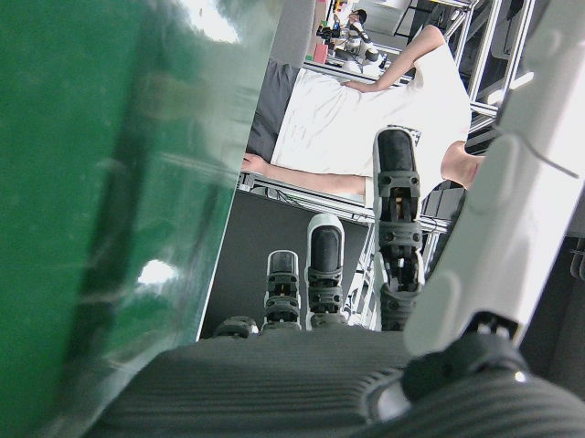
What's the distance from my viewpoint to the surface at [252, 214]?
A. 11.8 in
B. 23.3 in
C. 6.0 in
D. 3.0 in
B
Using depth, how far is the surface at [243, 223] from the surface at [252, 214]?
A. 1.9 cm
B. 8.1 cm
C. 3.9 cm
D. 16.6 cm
A
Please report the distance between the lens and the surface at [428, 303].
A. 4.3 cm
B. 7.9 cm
B
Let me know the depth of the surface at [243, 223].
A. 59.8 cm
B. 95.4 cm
A
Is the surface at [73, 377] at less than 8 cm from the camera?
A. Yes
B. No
B
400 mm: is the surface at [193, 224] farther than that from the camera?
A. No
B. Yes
A
